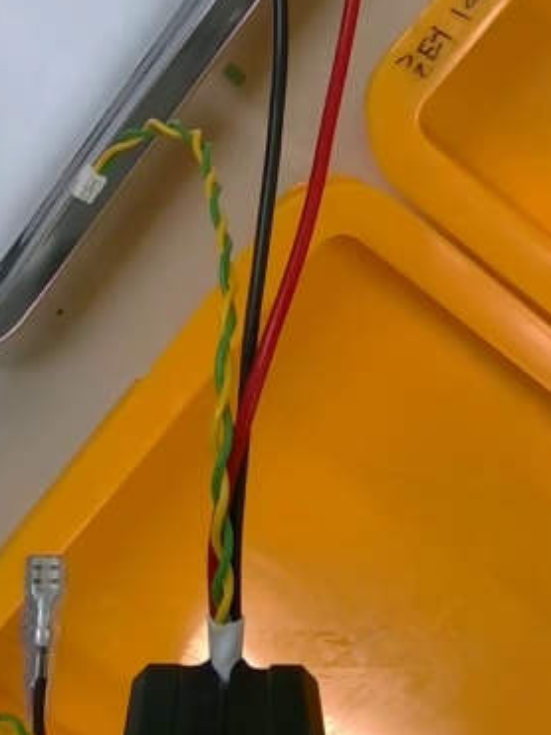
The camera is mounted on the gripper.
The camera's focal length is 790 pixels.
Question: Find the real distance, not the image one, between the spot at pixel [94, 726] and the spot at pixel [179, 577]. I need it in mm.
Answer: approx. 96 millimetres

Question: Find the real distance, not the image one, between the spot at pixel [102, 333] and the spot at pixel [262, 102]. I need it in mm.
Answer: approx. 107 millimetres

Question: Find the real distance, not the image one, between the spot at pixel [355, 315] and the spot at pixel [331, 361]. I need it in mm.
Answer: approx. 20 millimetres

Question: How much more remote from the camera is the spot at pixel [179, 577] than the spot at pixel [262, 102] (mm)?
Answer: approx. 72 millimetres

